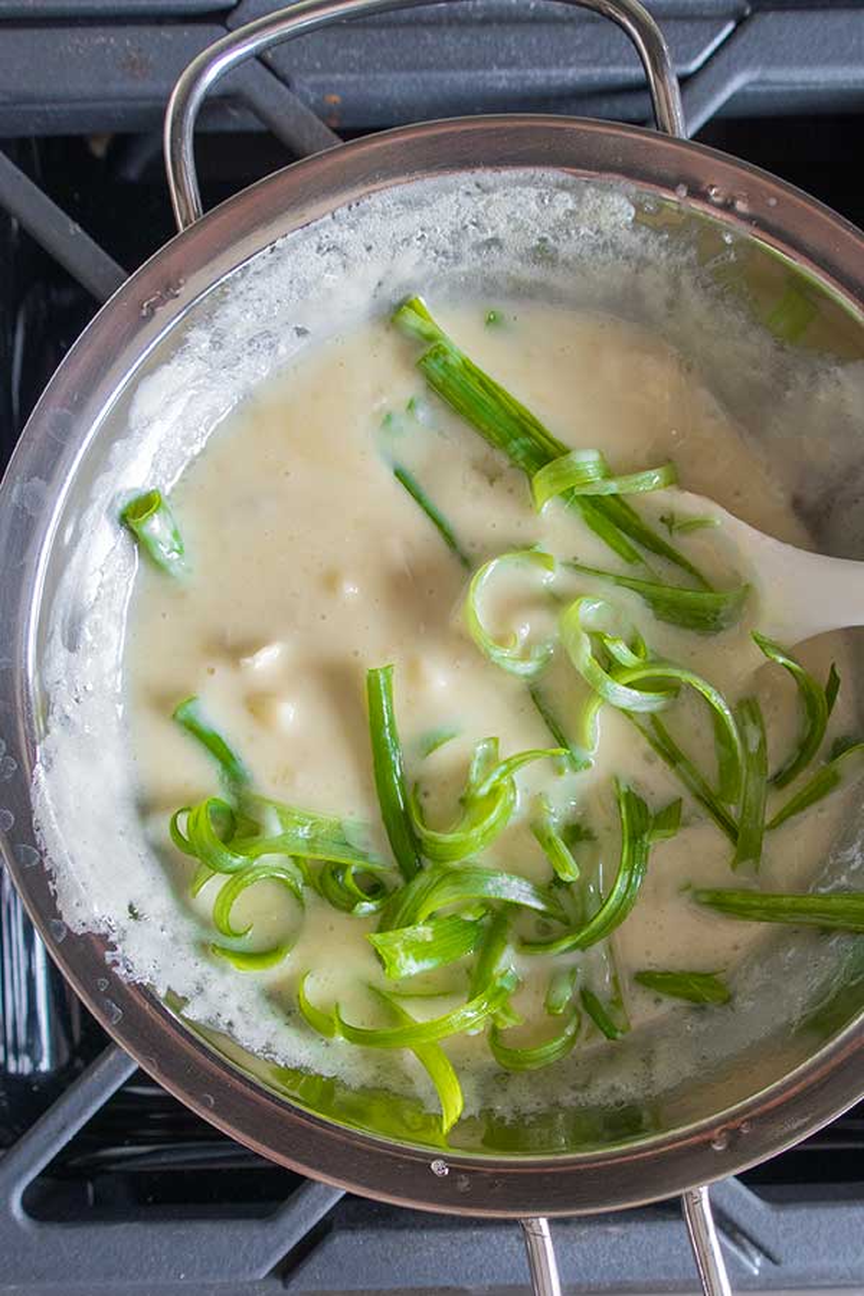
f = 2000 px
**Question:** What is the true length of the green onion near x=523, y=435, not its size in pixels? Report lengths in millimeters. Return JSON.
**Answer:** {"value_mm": 112}

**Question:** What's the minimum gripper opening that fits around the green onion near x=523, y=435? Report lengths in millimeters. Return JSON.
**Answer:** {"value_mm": 12}

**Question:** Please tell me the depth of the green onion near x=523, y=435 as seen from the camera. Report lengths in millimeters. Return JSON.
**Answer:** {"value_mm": 545}

